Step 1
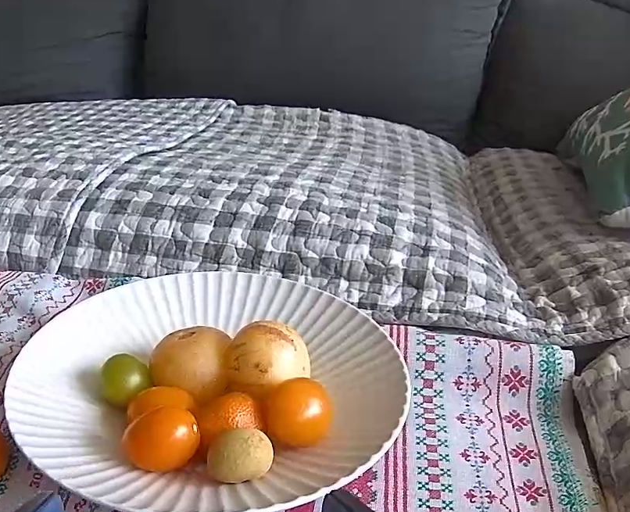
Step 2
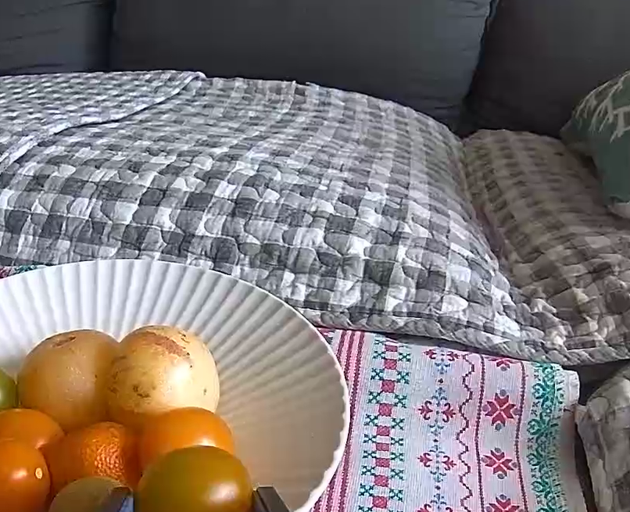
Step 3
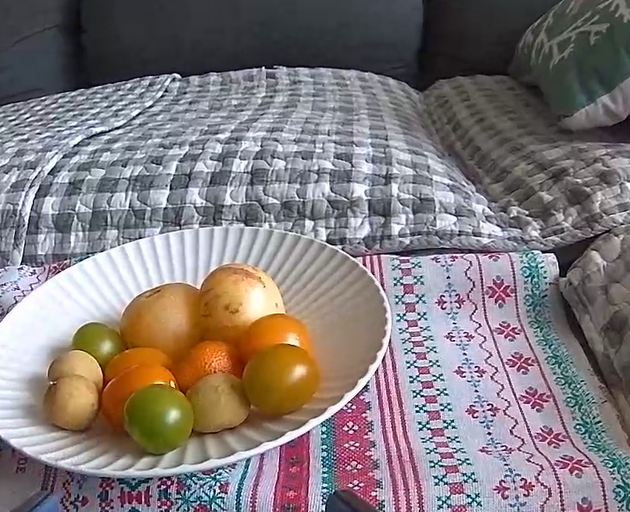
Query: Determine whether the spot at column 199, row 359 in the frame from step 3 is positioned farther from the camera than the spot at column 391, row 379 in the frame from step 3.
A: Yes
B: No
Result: B: No
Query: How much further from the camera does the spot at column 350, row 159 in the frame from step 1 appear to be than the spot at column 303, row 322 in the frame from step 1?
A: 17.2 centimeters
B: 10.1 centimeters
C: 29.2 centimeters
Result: C: 29.2 centimeters
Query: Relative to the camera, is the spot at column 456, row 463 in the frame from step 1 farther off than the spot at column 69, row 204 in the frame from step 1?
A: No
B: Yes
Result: A: No
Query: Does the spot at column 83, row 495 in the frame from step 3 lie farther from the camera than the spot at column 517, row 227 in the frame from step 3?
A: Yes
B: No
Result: B: No
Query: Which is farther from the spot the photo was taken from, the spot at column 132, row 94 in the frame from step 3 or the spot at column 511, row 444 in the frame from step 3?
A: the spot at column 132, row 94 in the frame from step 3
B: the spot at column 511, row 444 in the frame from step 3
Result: A: the spot at column 132, row 94 in the frame from step 3
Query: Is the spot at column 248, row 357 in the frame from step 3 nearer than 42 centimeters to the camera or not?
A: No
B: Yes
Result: B: Yes
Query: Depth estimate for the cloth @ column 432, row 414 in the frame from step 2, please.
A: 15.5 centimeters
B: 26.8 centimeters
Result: B: 26.8 centimeters
